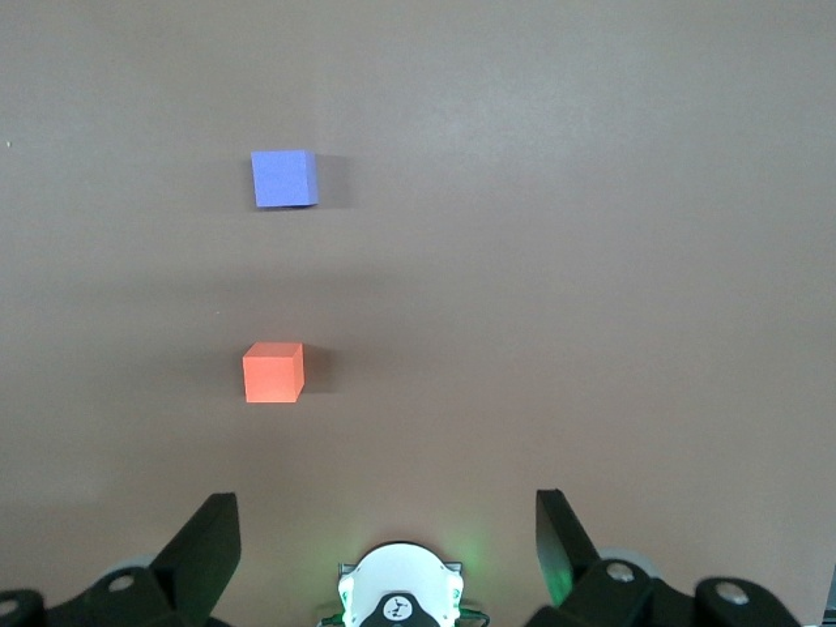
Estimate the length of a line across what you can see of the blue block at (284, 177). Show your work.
Physical size ≈ 6.0 cm
Edges: (283, 150), (286, 205)
Size in the image = √((286 − 283)² + (205 − 150)²) = 55 px
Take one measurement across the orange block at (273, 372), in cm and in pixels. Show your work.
Physical size ≈ 7.7 cm
Edges: (273, 342), (273, 401)
Size in the image = 401 − 342 = 59 px
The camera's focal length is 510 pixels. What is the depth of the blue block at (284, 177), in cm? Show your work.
Depth = focal length × physical size ÷ size in the image = 510 × 6.0 ÷ 55 = 55.6 cm
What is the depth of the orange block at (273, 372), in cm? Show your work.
Depth = focal length × physical size ÷ size in the image = 510 × 7.7 ÷ 59 = 66.6 cm
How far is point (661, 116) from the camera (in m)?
0.60
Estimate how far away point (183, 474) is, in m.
0.72
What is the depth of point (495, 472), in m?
0.73
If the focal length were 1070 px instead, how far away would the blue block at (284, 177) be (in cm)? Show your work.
Depth = focal length × physical size ÷ size in the image = 1070 × 6.0 ÷ 55 = 116.7 cm
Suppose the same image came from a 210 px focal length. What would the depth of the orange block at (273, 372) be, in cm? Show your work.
Depth = focal length × physical size ÷ size in the image = 210 × 7.7 ÷ 59 = 27.4 cm
